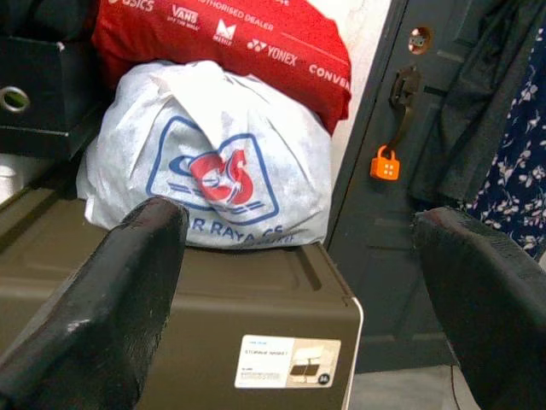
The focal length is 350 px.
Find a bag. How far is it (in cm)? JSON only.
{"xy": [196, 134], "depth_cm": 39.1}
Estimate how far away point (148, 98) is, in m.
0.41
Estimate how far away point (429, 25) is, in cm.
77.1
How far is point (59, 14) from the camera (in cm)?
35.5
